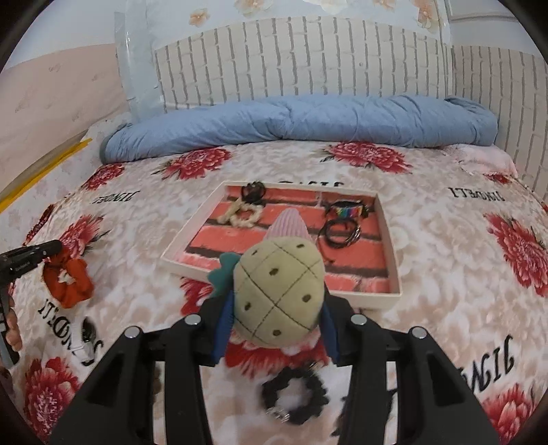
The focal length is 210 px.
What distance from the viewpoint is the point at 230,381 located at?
0.177 meters

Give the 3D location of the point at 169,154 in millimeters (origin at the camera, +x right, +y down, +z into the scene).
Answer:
(-455, -302, 797)

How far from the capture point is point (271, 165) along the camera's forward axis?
1.899ft

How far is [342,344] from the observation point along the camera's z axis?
64 millimetres

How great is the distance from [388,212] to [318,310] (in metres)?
0.351

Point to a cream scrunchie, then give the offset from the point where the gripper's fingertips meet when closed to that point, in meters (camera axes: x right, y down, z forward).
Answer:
[243, 214], offset (-0.060, -0.056, 0.270)

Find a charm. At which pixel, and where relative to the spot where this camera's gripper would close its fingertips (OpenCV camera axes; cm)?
(295, 397), offset (2.0, 13.9, 3.1)

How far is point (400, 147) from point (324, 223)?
22.49 inches

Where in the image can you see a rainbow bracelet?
(346,210)

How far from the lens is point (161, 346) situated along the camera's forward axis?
0.206 feet

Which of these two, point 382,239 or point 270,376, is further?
point 382,239

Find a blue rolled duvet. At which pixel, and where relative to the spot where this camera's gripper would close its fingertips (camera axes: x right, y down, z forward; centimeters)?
[291, 120], offset (6.1, -41.7, 57.4)

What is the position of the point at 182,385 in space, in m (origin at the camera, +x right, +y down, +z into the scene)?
(-0.026, 0.045, 0.042)

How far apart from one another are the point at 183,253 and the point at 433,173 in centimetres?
69.1

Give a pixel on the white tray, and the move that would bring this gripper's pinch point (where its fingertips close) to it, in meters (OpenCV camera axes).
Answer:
(185,236), offset (-0.153, -0.016, 0.208)

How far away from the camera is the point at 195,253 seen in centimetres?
33.0

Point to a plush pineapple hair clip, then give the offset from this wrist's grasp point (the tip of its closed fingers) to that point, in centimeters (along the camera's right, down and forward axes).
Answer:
[279, 291], offset (0.1, -0.8, -4.1)

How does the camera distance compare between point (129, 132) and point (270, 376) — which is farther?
point (129, 132)

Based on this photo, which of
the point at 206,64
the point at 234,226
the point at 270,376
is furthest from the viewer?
the point at 206,64

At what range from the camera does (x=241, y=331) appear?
0.323ft

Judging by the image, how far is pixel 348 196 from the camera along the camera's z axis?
396mm

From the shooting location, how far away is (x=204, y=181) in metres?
0.543

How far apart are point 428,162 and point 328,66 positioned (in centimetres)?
73.5
